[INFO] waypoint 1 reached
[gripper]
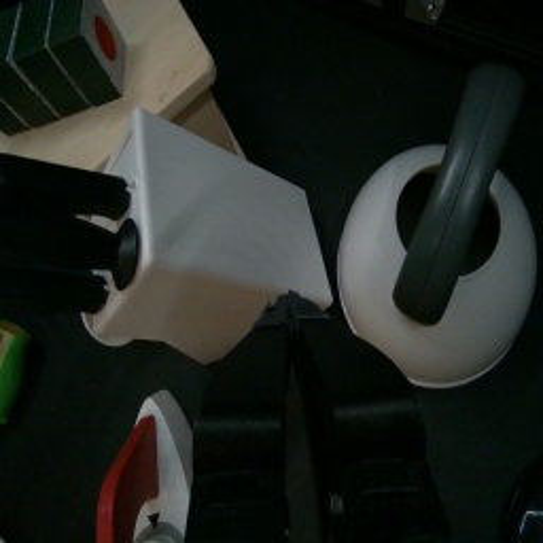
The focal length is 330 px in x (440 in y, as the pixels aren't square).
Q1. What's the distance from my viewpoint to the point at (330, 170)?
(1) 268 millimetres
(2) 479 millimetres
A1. (1) 268 millimetres

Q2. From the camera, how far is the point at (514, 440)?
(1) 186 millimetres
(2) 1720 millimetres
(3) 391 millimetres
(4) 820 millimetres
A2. (1) 186 millimetres

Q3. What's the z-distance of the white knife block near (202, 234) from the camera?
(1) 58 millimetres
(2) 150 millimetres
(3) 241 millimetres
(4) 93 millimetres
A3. (2) 150 millimetres

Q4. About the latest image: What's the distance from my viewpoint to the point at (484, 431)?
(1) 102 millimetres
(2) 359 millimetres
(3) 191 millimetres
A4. (3) 191 millimetres

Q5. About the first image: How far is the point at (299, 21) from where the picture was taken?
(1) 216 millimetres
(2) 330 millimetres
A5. (2) 330 millimetres

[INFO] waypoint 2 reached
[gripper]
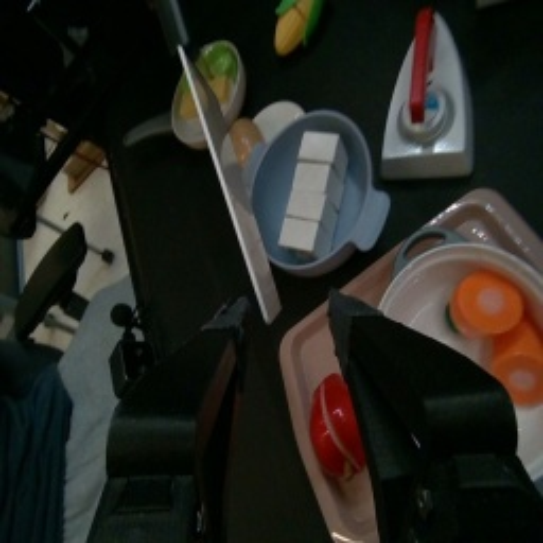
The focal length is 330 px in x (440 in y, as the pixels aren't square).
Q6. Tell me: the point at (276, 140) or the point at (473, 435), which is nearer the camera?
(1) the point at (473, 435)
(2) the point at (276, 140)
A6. (1) the point at (473, 435)

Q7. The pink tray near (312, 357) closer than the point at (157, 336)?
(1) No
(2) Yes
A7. (2) Yes

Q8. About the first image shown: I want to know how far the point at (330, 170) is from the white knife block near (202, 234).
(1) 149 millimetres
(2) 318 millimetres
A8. (1) 149 millimetres

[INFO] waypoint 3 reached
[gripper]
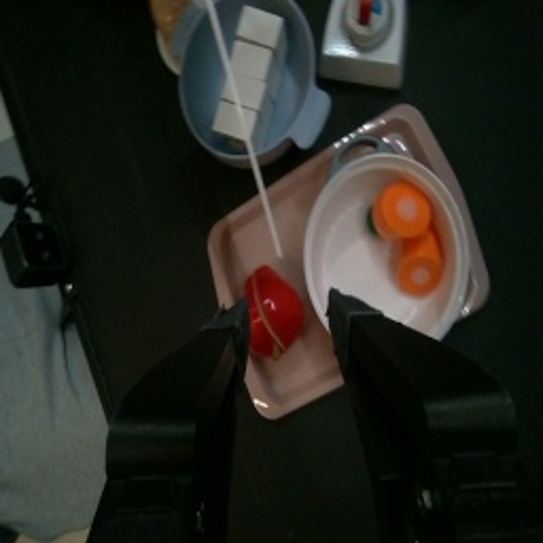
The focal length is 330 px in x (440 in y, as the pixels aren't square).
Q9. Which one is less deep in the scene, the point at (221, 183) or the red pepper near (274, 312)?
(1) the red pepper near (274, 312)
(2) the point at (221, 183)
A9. (1) the red pepper near (274, 312)

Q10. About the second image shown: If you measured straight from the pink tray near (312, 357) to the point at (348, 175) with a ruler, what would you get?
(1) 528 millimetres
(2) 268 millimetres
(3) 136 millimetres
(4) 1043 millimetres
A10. (3) 136 millimetres

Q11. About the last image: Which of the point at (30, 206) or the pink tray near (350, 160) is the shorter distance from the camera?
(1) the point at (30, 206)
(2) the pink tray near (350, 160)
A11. (2) the pink tray near (350, 160)

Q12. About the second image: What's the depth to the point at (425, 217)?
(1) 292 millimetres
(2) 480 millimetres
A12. (1) 292 millimetres

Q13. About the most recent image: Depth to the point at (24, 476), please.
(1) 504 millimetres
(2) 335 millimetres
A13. (1) 504 millimetres

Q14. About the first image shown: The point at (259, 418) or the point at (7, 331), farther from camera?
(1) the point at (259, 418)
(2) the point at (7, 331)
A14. (2) the point at (7, 331)

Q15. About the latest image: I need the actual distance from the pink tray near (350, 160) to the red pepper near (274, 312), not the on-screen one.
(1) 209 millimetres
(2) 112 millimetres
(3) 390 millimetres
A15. (2) 112 millimetres

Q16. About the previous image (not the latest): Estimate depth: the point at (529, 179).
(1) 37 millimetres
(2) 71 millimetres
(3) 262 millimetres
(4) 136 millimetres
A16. (3) 262 millimetres

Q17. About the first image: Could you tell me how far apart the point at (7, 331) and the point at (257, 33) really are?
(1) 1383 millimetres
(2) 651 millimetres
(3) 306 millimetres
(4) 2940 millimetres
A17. (3) 306 millimetres

